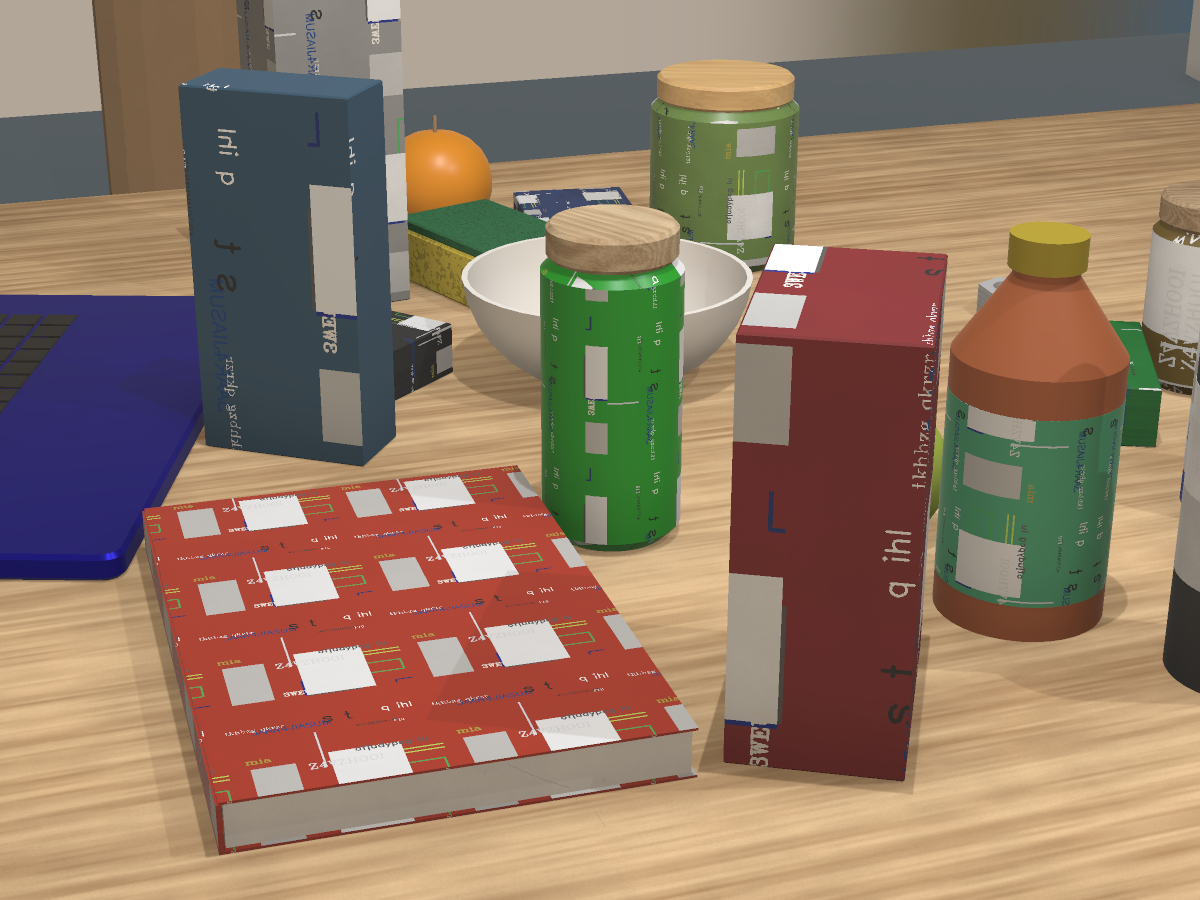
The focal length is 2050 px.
**Question:** Need depth of the box at <831, 508> from the camera. Tell me briefly.
**Answer:** The distance from the camera to the box at <831, 508> is 67 centimeters.

**Question:** Need depth of the surface at <374, 303> from the camera. Tell me briefly.
**Answer:** The distance from the camera to the surface at <374, 303> is 95 centimeters.

**Question:** Need depth of the book at <400, 658> from the camera. Tell me briefly.
**Answer:** The distance from the camera to the book at <400, 658> is 75 centimeters.

**Question:** Need depth of the jar at <726, 155> from the camera. Tell me briefly.
**Answer:** The distance from the camera to the jar at <726, 155> is 120 centimeters.

**Question:** Need depth of the surface at <175, 95> from the camera. Tell me briefly.
**Answer:** The distance from the camera to the surface at <175, 95> is 330 centimeters.

**Question:** Need depth of the surface at <547, 192> from the camera. Tell me briefly.
**Answer:** The distance from the camera to the surface at <547, 192> is 130 centimeters.

